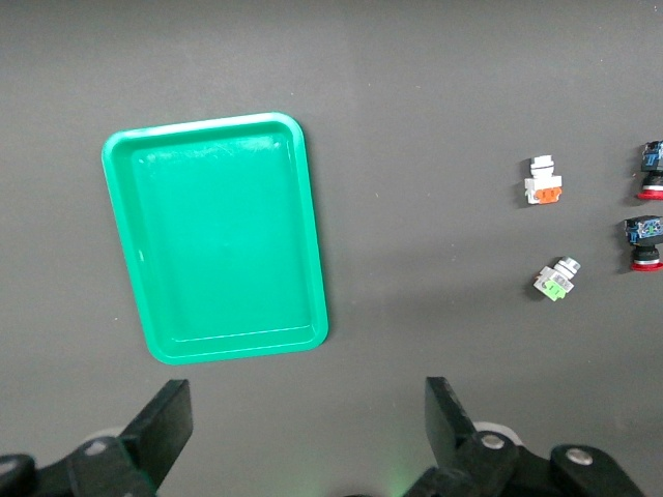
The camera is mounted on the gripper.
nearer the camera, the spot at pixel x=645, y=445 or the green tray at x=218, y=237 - the green tray at x=218, y=237
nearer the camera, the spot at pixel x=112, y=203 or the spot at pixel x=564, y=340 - the spot at pixel x=112, y=203
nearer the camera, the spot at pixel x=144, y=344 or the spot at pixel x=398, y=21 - the spot at pixel x=398, y=21
